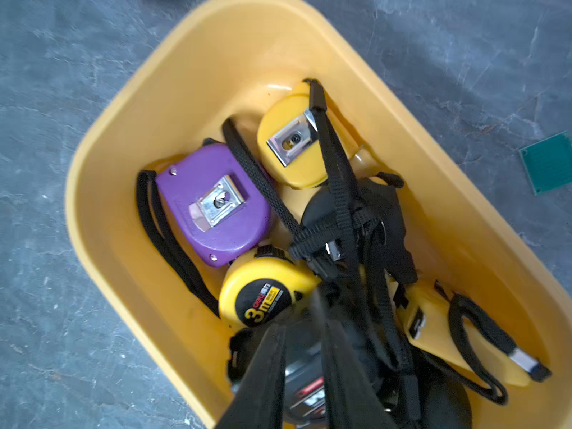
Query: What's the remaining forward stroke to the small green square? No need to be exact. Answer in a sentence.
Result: Depth-wise, along the approach, the small green square lies in front of the fingers by 4 inches.
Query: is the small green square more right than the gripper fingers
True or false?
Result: True
